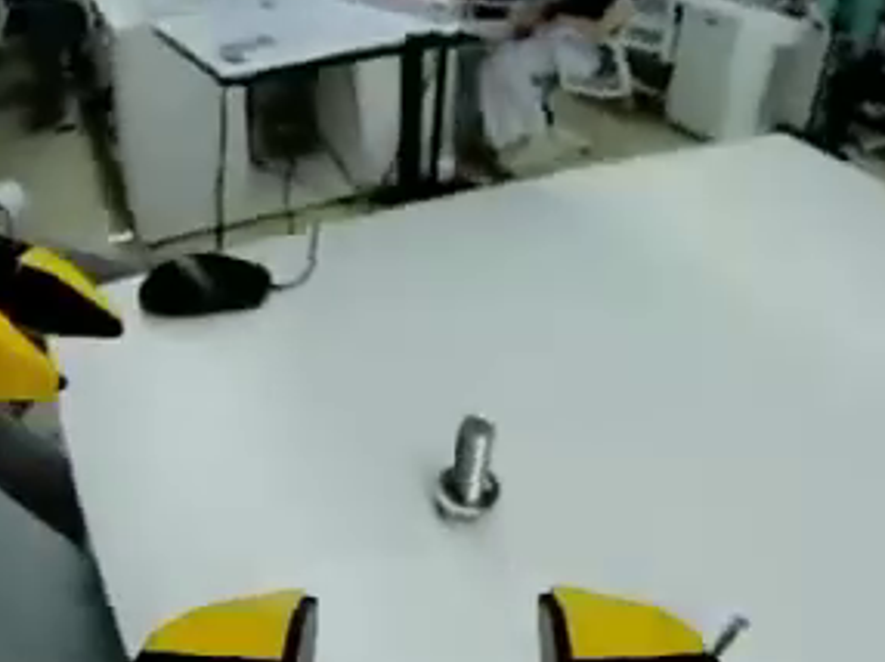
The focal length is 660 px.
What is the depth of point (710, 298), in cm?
56.8
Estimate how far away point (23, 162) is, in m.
2.77
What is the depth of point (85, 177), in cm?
259.8
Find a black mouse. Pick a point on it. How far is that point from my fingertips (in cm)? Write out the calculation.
Where the fingertips would meet: at (452, 574), depth ≈ 12.8 cm
Black mouse: at (187, 286), depth ≈ 51.4 cm
Ahead = object depth - fingertip depth = 51.4 - 12.8 = 38.6 cm
Right of the fingertips ≈ -18.2 cm
Down from the fingertips ≈ -7.2 cm
Distance = √(ahead² + right² + down²) = √(38.6² + (-18.2)² + (-7.2)²) = 43.3 cm
